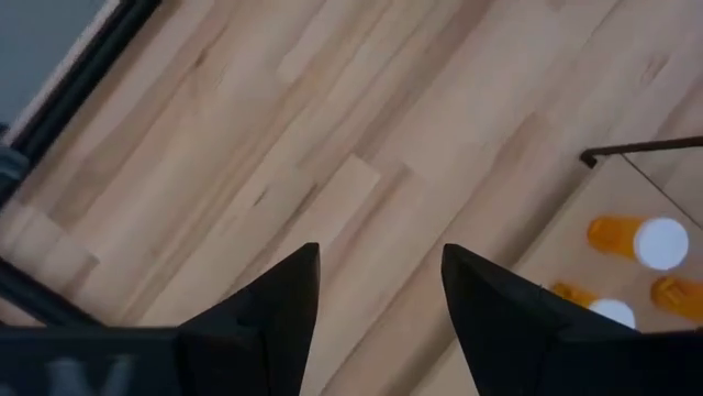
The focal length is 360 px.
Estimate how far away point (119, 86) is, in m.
0.36
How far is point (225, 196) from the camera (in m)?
0.38
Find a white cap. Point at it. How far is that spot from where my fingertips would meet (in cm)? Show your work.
Where the fingertips would meet: at (386, 263), depth: about 11.0 cm
White cap: at (662, 237), depth: about 30.6 cm
Ahead = object depth - fingertip depth = 30.6 - 11.0 = 19.6 cm
Right of the fingertips: about 25.9 cm
Down from the fingertips: about 1.2 cm
Distance = sqrt(ahead^2 + right^2 + down^2) = sqrt(19.6^2 + 25.9^2 + 1.2^2) = 32.5 cm
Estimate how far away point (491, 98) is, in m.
0.40
